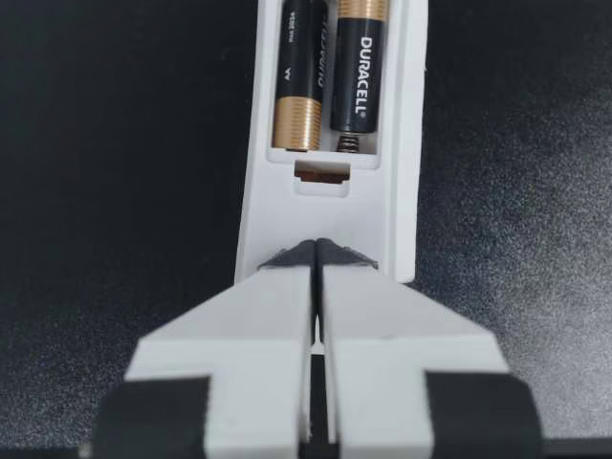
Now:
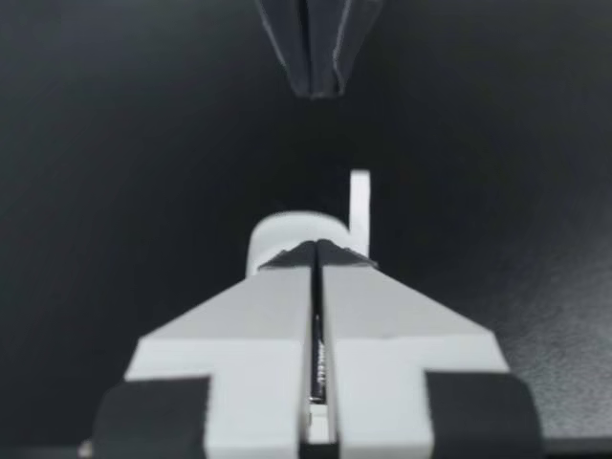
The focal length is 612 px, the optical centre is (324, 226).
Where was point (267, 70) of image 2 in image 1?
out of view
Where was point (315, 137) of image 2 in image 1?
out of view
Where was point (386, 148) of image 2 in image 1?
out of view
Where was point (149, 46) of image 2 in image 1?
out of view
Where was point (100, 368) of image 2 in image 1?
[56, 106]
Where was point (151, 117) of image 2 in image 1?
out of view
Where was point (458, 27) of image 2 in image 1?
out of view
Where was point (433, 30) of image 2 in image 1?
out of view
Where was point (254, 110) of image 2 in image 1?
out of view
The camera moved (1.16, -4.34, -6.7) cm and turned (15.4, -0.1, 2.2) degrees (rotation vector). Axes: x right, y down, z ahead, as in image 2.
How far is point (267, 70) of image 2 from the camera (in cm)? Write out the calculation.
Match in image 1: out of view, so can't triangulate
Estimated depth ≈ 31.5 cm
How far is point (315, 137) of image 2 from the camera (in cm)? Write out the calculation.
Match in image 1: out of view, so can't triangulate
Estimated depth ≈ 30.1 cm
